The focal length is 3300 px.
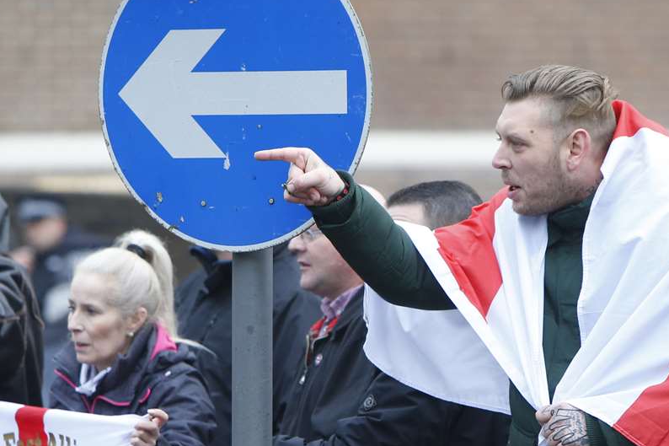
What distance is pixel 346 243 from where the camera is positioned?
26.2ft

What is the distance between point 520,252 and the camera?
28.0 ft

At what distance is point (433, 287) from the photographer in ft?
28.5

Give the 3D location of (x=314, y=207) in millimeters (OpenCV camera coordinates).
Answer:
(-45, -34, 7467)

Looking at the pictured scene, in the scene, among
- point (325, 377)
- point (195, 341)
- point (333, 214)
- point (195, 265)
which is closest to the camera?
point (333, 214)

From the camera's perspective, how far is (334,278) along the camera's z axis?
10267mm

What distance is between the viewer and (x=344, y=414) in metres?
9.31

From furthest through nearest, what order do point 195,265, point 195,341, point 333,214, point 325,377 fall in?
point 195,265 → point 195,341 → point 325,377 → point 333,214

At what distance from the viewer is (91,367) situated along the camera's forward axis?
1065 centimetres

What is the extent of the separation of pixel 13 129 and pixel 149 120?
78.5ft

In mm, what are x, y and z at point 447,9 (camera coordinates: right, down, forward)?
(1062, -1997, 30971)

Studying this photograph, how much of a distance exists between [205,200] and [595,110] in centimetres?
145

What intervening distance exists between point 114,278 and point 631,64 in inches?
834

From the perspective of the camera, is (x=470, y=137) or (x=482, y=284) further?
(x=470, y=137)

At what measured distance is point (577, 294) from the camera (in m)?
8.31

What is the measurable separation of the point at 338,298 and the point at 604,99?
1971 mm

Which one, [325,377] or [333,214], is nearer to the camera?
[333,214]

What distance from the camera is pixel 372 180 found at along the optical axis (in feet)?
103

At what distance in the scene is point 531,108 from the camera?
27.6 feet

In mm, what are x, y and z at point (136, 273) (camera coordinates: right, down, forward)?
(-627, 161, 10490)

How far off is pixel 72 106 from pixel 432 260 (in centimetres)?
2280

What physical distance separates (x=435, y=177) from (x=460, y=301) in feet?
76.5

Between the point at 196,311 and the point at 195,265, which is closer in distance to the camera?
the point at 196,311
